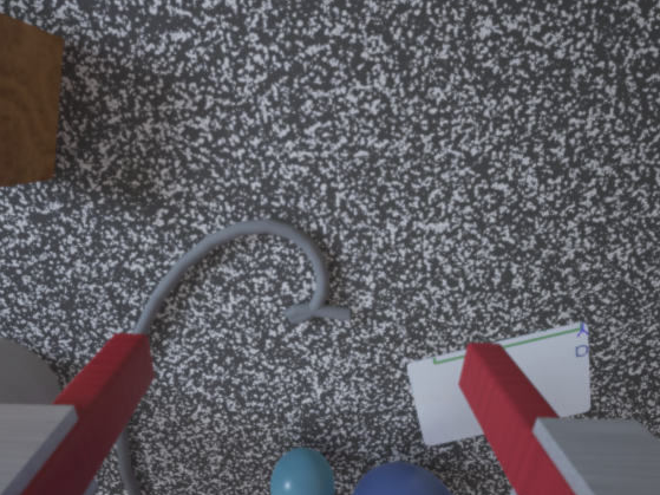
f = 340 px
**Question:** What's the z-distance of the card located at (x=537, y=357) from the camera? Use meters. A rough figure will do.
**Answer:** 0.17 m

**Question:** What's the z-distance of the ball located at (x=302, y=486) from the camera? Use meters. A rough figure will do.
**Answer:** 0.16 m

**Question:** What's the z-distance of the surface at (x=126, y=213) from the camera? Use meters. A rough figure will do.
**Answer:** 0.14 m

